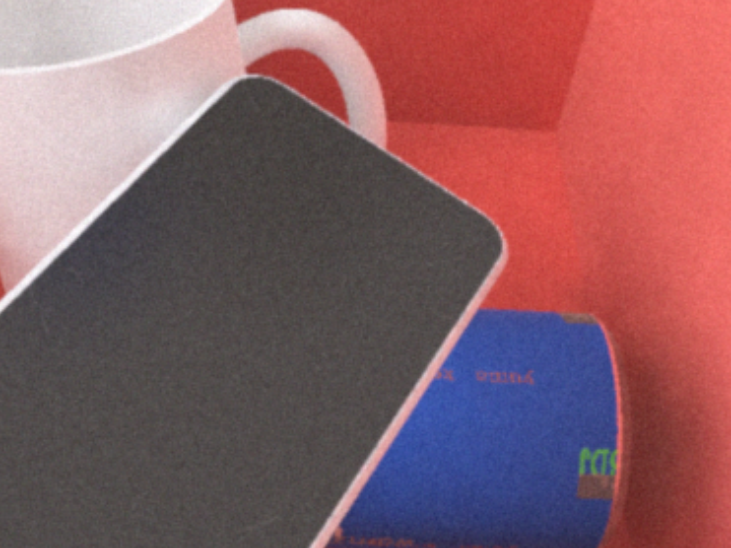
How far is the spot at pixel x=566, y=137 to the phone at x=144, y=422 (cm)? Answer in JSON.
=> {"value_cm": 32}
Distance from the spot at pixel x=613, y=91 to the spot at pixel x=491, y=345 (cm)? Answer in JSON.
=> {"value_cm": 13}
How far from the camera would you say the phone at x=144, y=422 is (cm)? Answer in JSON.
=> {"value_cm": 24}
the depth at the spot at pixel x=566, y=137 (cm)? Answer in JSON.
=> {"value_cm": 53}
